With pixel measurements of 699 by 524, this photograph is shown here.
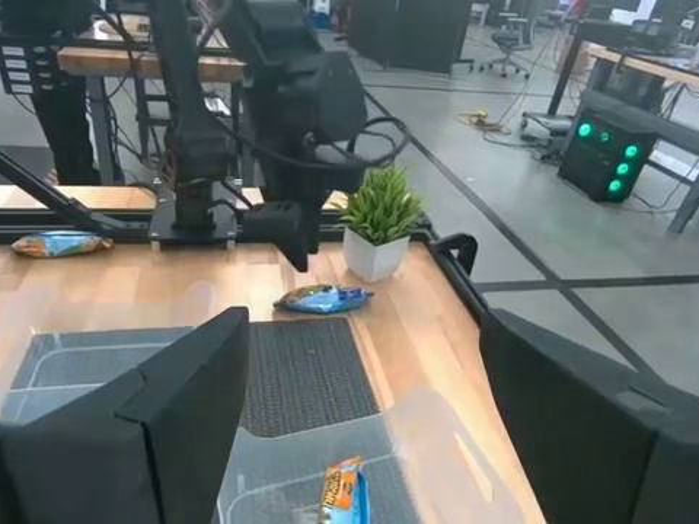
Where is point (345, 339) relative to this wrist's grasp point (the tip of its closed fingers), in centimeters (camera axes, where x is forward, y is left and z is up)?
(45.9, 1.0, -7.5)

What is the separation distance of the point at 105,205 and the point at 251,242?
0.847 ft

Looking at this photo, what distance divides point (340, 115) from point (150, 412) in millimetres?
390

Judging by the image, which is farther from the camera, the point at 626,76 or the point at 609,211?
the point at 626,76

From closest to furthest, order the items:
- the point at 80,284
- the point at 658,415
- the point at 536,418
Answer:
1. the point at 658,415
2. the point at 536,418
3. the point at 80,284

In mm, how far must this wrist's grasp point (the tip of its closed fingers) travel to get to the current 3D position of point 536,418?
39

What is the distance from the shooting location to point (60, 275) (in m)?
0.595

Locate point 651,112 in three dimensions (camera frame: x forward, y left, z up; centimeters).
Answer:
(343.2, -213.0, 105.6)

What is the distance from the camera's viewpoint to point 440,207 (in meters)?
2.986

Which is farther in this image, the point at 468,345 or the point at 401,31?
the point at 401,31

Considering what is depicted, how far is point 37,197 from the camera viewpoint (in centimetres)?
61.0

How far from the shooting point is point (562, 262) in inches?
102.13

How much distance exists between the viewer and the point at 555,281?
2.408m

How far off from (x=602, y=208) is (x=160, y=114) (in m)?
2.979

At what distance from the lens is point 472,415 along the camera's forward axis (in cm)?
49.5

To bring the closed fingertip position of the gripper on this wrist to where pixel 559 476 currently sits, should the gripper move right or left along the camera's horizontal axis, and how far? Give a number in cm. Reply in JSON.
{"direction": "right", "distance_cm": 3.1}

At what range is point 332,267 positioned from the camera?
0.696m

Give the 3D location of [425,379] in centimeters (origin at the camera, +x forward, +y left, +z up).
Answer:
(53.1, -8.4, -13.1)

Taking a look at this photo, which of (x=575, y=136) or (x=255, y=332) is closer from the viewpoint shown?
(x=255, y=332)

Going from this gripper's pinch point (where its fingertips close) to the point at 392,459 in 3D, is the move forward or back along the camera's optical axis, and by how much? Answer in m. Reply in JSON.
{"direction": "forward", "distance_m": 0.327}

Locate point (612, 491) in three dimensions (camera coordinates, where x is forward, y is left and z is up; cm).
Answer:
(6.8, -3.7, -3.2)

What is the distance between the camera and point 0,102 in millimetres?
3240

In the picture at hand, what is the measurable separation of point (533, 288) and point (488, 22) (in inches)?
162.08

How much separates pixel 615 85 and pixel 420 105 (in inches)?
75.23

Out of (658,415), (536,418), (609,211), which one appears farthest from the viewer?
(609,211)

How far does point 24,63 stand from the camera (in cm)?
165.5

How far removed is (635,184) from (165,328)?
3990mm
